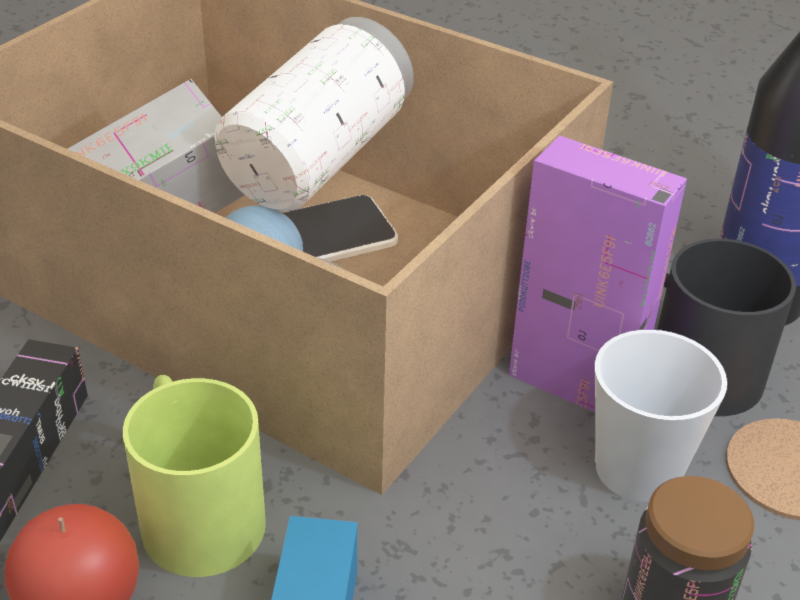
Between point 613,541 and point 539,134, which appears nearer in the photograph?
point 613,541

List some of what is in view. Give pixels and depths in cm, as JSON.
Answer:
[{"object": "cup", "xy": [656, 388], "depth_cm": 78.6}]

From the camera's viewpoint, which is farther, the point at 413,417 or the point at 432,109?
the point at 432,109

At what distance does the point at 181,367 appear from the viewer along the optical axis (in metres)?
0.823

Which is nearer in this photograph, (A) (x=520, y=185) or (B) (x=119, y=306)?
(A) (x=520, y=185)

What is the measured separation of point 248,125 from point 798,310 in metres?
0.448

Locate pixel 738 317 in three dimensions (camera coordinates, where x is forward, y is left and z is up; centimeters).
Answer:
(77.4, -22.4, -1.2)

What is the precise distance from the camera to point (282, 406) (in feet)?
2.554

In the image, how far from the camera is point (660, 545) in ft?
2.067

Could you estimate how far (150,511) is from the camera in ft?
2.256

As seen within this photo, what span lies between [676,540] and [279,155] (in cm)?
36.2

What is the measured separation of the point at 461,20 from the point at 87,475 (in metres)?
0.729

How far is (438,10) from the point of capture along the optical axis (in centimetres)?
131.5

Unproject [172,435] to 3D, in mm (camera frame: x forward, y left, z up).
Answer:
(736, 143, -85)

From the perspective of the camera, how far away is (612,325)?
2.555 feet

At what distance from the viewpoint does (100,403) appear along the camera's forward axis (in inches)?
32.58

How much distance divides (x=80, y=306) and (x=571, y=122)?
1.241 feet

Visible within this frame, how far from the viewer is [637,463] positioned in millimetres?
742
